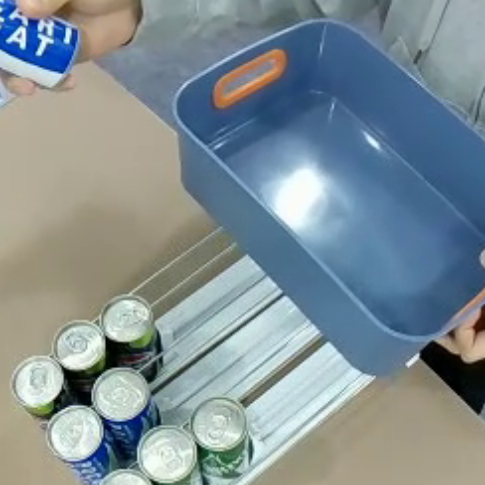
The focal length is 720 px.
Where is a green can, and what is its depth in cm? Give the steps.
Location: (221, 428)
Edge pixels: (197, 445), (249, 433)
Span in the image = √((249 - 197)² + (445 - 433)²) = 53 px
Physical span ≈ 4.7 cm
Depth = focal length × physical span / span in the image = 720 × 4.7 / 53 = 63.8 cm
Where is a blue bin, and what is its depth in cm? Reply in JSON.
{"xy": [366, 199], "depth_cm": 64.3}
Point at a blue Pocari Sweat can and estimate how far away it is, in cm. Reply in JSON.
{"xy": [36, 50], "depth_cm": 45.6}
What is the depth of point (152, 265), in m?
0.855
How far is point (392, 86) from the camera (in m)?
0.605
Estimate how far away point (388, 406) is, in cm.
77.0
